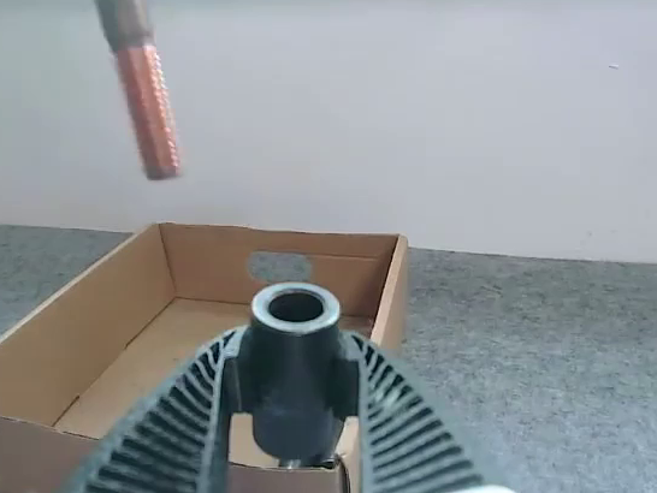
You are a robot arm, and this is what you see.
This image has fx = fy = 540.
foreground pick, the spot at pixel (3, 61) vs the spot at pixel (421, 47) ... The spot at pixel (421, 47).
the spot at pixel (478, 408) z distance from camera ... 11.8 inches.
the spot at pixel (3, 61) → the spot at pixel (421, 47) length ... 14.8 inches.
